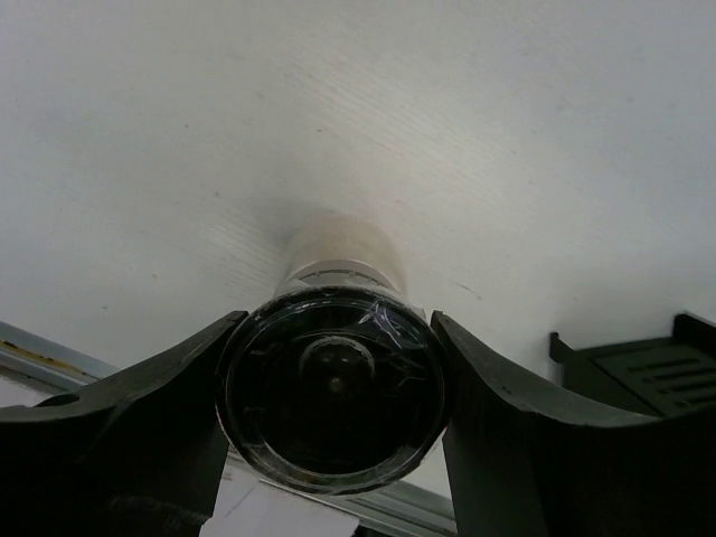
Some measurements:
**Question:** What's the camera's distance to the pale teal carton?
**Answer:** no pale teal carton in this image

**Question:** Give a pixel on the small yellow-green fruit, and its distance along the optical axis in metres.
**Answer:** not in this picture

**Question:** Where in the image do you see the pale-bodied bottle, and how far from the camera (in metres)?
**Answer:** (333,386), 0.111 meters

